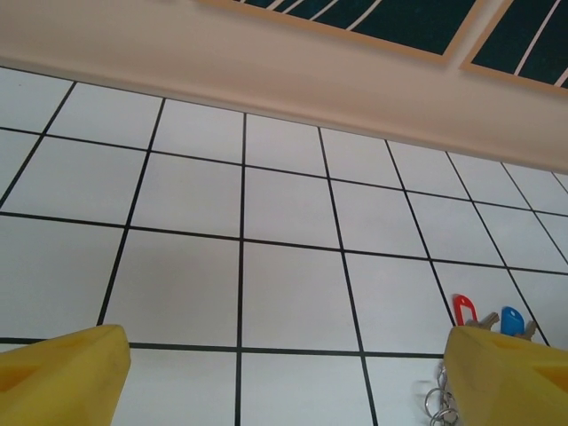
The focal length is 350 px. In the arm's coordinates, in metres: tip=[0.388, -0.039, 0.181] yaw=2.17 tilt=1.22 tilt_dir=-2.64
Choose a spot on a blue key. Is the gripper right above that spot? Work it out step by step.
Blue key: pixel (512, 319)
Where the gripper would land: below the image
Offset right in the image ≈ 0.274 m
Offset up in the image ≈ 0.119 m
Image right, in the arm's axes = (cos(yaw), sin(yaw)) = (cos(2.17), sin(2.17)) = (-0.564, 0.826)
Image up, in the arm's axes = (-sin(yaw), cos(yaw)) = (-0.826, -0.564)
Move = offset right × image right + offset up × image up = 0.274 × (-0.564, 0.826) + 0.119 × (-0.826, -0.564) = (-0.253, 0.159) m
New position = tip + move = (0.388, -0.039) + (-0.253, 0.159) = (0.135, 0.120) m
Distance to move = √((-0.253)² + 0.159²) = 0.299 m
Lined up (within 0.02 m)? 0.299 ≥ 0.02, so no
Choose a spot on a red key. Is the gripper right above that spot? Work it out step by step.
Red key: pixel (463, 309)
Where the gripper would land: below the image
Offset right in the image ≈ 0.222 m
Offset up in the image ≈ 0.125 m
Image right, in the arm's axes = (cos(yaw), sin(yaw)) = (cos(2.17), sin(2.17)) = (-0.564, 0.826)
Image up, in the arm's axes = (-sin(yaw), cos(yaw)) = (-0.826, -0.564)
Move = offset right × image right + offset up × image up = 0.222 × (-0.564, 0.826) + 0.125 × (-0.826, -0.564) = (-0.228, 0.113) m
New position = tip + move = (0.388, -0.039) + (-0.228, 0.113) = (0.160, 0.074) m
Distance to move = √((-0.228)² + 0.113²) = 0.254 m
Lined up (within 0.02 m)? 0.254 ≥ 0.02, so no
